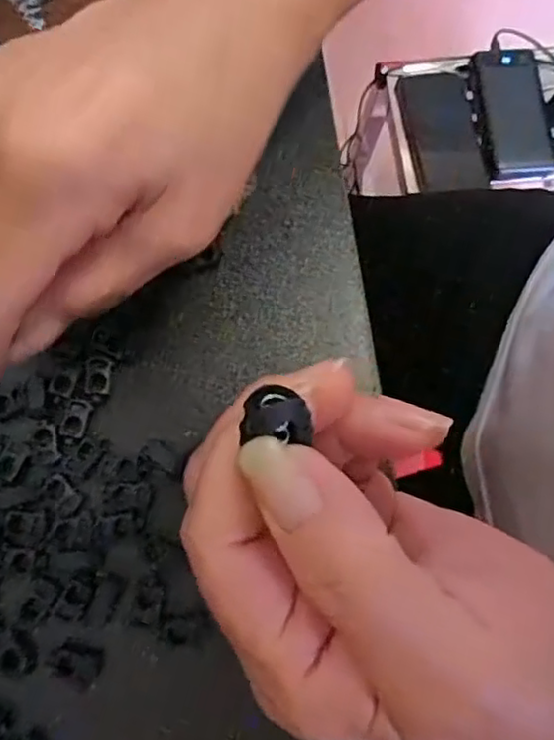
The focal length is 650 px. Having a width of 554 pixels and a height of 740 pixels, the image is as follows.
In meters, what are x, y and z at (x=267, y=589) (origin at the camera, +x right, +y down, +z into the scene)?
(-0.003, 0.048, 0.150)

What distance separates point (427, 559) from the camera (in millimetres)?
181

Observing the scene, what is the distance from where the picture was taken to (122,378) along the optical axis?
224 mm

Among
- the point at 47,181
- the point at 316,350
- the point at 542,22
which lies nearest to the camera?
the point at 47,181

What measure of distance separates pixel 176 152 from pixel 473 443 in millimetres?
277

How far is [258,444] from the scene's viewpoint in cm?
14.5

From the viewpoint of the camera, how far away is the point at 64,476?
0.708ft

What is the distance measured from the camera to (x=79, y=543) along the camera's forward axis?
21.3 centimetres

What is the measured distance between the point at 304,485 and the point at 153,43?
11.2 centimetres

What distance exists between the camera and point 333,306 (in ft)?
0.788

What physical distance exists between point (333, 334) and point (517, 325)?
194mm

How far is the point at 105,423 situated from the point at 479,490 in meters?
0.227

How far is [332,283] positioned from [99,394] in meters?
0.093

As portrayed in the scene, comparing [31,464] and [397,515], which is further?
[31,464]

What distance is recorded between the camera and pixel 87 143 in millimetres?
137

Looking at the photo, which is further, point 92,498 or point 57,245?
point 92,498

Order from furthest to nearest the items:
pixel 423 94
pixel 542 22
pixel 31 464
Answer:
pixel 542 22
pixel 423 94
pixel 31 464

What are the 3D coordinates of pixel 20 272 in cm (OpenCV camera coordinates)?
(-6.1, -2.3, 14.8)

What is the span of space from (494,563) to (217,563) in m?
0.084

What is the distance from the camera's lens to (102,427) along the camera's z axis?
0.220 meters

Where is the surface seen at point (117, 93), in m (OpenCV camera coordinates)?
(-0.038, -0.065, 0.144)

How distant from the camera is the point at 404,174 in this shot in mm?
761
